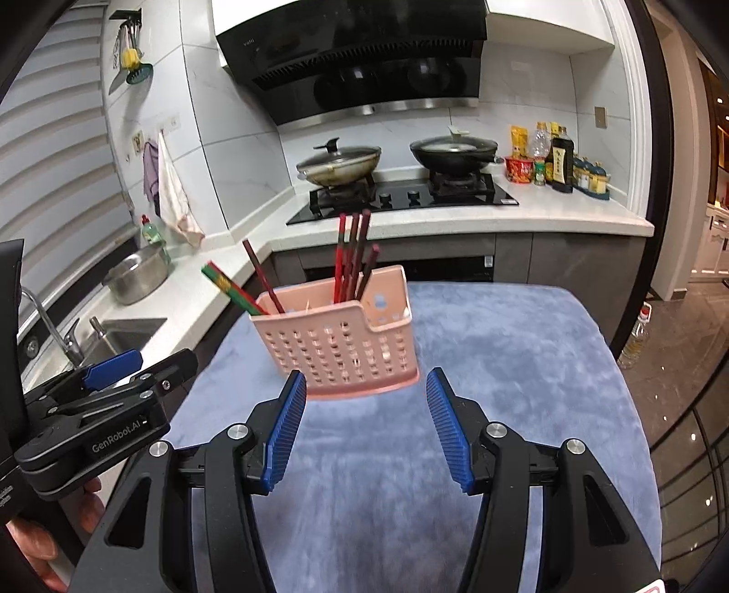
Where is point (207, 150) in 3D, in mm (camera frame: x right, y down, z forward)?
(-498, -491, 685)

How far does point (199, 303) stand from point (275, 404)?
59.8cm

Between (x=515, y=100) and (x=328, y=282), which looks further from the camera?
(x=515, y=100)

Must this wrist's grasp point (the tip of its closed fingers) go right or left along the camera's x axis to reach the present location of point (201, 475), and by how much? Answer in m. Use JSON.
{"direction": "left", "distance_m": 0.050}

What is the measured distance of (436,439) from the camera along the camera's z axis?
29.0 cm

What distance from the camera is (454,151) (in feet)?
2.526

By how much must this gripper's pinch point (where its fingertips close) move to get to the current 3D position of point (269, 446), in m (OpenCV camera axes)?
(-0.029, 0.004, -0.057)

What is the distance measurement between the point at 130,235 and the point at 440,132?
1389mm

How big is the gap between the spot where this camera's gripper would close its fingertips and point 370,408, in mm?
239

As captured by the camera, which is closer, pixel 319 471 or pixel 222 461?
pixel 222 461

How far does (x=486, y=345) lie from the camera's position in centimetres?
38.7

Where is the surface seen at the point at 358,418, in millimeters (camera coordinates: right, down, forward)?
(-10, 142, 338)

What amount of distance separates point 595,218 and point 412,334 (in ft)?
2.557

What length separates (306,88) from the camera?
0.864 meters

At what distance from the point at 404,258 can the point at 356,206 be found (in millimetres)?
266

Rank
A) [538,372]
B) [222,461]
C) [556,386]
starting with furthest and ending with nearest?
[538,372] > [556,386] > [222,461]

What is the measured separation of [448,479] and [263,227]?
3.123 ft

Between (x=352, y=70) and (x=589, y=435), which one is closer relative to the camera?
(x=589, y=435)

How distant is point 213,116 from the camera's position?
671mm

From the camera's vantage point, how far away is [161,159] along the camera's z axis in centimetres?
65.0

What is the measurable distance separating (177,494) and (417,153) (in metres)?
1.041

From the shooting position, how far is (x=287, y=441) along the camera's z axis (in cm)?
8.6

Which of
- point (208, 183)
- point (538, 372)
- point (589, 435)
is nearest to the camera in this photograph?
point (589, 435)

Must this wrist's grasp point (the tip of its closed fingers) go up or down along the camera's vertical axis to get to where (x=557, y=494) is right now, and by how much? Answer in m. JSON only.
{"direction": "down", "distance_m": 0.016}

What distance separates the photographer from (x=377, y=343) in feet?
1.068

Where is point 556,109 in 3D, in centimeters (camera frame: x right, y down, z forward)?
(88.1, -91.3, 84.0)

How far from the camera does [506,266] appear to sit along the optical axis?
0.777 m
